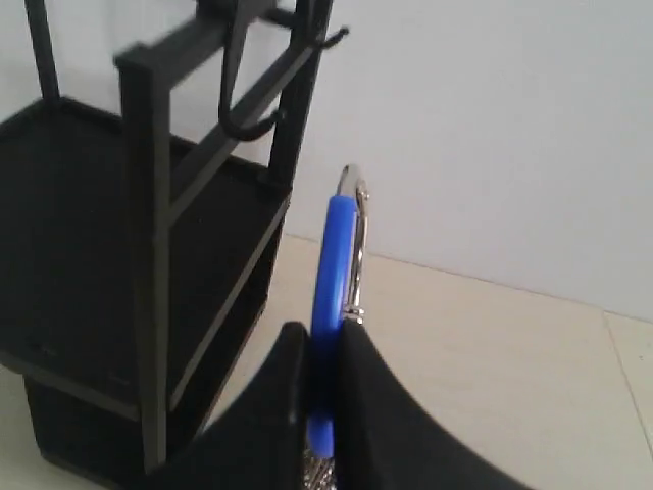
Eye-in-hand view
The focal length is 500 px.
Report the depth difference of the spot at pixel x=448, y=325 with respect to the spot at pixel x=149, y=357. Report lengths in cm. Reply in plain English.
Estimated 34.7 cm.

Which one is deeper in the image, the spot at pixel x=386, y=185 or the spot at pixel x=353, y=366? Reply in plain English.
The spot at pixel x=386, y=185 is further away.

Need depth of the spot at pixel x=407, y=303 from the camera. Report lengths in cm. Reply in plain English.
59.8 cm from the camera.

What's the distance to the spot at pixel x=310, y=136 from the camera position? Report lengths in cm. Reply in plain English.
Somewhere near 53.0 cm.

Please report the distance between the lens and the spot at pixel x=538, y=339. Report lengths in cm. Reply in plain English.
About 60.0 cm.

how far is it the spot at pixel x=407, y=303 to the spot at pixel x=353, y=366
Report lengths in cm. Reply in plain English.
About 51.8 cm apart.

